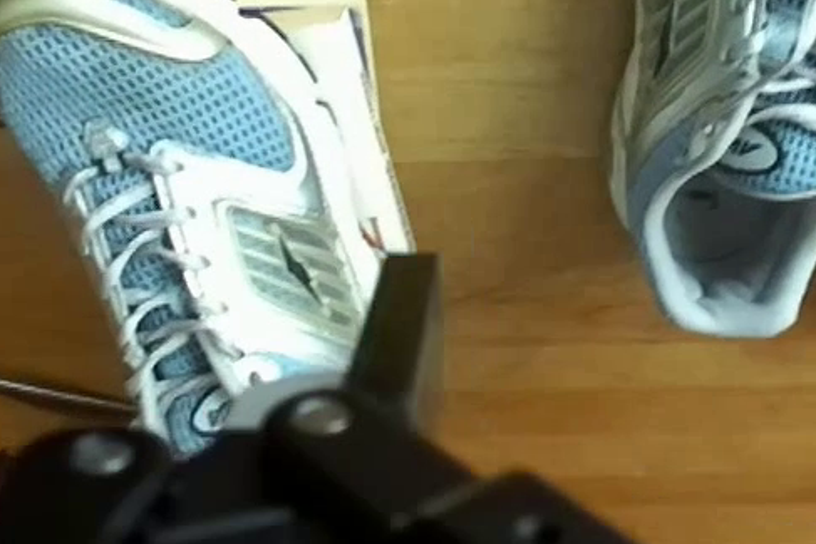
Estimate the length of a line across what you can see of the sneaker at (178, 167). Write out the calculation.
True size ≈ 9.8 cm
Opposite edges: (70, 221), (319, 99)
Size in pixels = √((319 - 70)² + (221 - 99)²) = 277 px
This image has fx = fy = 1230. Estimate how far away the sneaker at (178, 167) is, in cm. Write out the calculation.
Depth = focal length · true size / size in pixels = 1230 · 9.8 / 277 = 43.5 cm
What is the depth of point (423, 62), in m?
0.529
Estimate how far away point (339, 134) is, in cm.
48.9
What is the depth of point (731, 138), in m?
0.422
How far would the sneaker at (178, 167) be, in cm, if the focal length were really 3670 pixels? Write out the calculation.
Depth = focal length · true size / size in pixels = 3670 · 9.8 / 277 = 129.8 cm
